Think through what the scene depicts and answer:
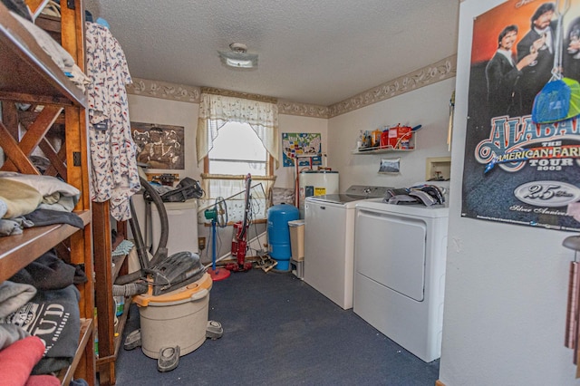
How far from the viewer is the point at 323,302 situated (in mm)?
2590

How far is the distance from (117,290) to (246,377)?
0.95m

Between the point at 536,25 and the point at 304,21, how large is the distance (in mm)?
1352

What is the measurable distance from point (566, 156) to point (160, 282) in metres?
2.15

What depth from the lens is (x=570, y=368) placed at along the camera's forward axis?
1.02 meters

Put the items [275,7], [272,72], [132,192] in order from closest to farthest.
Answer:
[132,192]
[275,7]
[272,72]

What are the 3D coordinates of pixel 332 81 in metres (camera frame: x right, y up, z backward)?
(0.49, 1.30, -3.12)

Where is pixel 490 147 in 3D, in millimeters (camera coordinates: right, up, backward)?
(920, 210, -1235)

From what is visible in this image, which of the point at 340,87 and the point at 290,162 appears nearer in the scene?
the point at 340,87

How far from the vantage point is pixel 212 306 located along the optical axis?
8.17ft

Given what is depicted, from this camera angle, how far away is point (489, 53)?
4.07 ft

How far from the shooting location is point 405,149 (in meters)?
2.85

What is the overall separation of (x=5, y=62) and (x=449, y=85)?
291 cm

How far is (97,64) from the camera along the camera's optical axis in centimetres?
129

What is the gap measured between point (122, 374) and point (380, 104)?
11.3ft

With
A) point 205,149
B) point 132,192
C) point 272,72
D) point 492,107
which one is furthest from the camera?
point 205,149

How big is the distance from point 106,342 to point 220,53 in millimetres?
2206

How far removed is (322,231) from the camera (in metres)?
2.72

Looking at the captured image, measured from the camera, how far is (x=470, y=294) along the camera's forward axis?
4.44 feet

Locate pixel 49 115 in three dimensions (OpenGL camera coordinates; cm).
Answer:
(-80, 26, -90)

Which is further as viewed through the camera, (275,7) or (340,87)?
(340,87)

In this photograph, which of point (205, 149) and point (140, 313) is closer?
point (140, 313)

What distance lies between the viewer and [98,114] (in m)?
1.30
